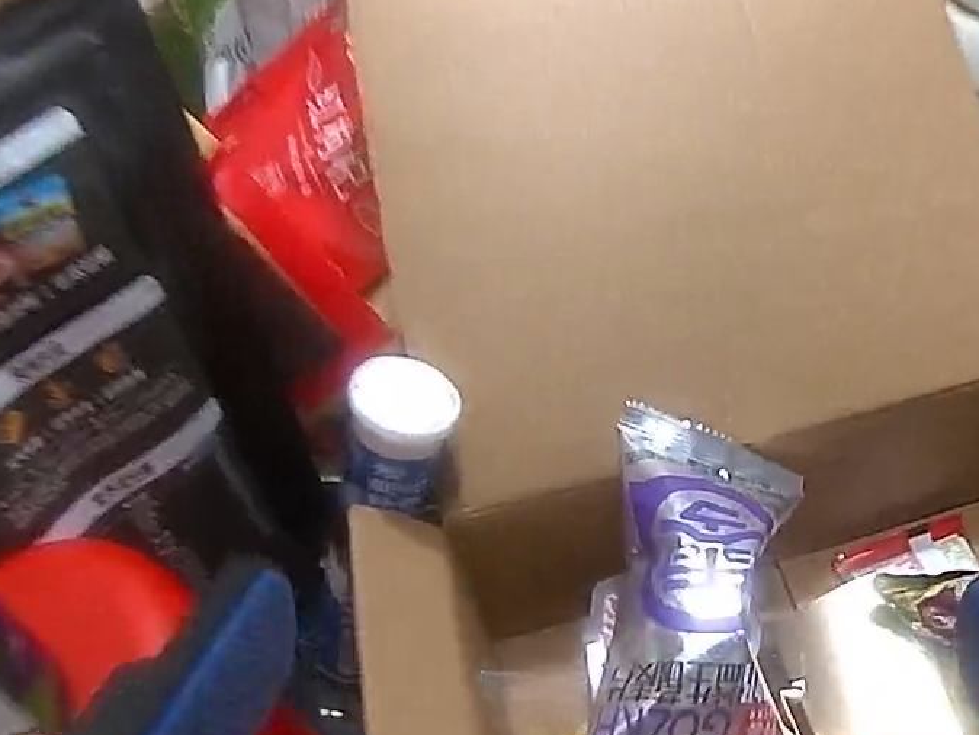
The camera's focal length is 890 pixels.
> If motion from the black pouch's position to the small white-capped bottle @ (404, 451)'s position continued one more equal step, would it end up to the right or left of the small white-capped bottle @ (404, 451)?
right
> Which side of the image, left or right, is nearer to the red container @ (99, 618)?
left
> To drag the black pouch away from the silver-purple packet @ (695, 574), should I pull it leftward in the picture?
yes
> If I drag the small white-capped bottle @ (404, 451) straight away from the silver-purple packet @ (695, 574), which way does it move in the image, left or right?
left
